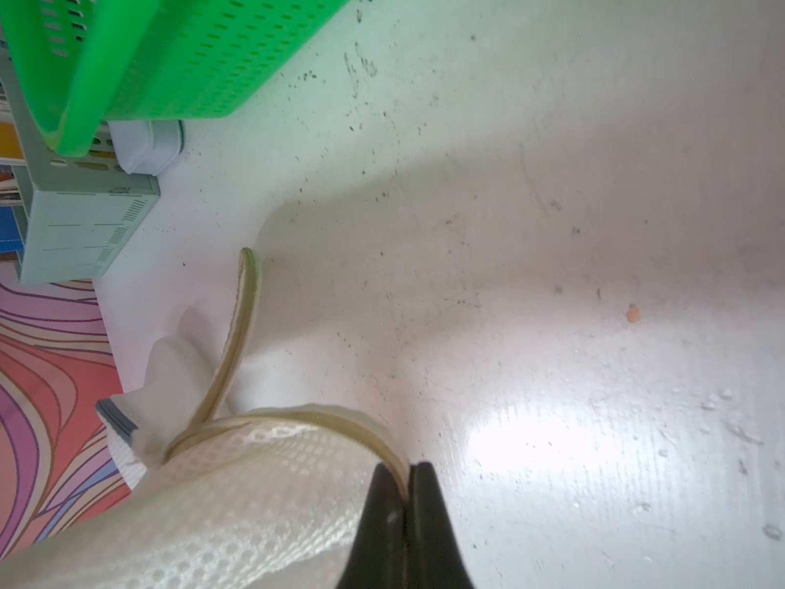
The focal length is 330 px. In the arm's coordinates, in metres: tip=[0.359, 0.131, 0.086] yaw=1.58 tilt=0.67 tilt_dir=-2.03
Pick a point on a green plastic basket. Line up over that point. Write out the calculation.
Green plastic basket: pixel (111, 60)
Spot straight below the gripper: (508, 384)
Offset right in the picture: about -0.122 m
Offset up in the picture: about 0.123 m
Picture right, in the arm's axes = (cos(yaw), sin(yaw)) = (cos(1.58), sin(1.58)) = (-0.009, 1.000)
Picture up, in the arm's axes = (-sin(yaw), cos(yaw)) = (-1.000, -0.009)
Move = offset right * picture right + offset up * picture up = -0.122 * (-0.009, 1.000) + 0.123 * (-1.000, -0.009) = (-0.122, -0.123) m
New position = tip + move = (0.359, 0.131) + (-0.122, -0.123) = (0.237, 0.008) m
Distance to move = sqrt((-0.122)^2 + (-0.123)^2) = 0.173 m
Lined up before moving (within 0.02 m)? 0.173 >= 0.02, so no
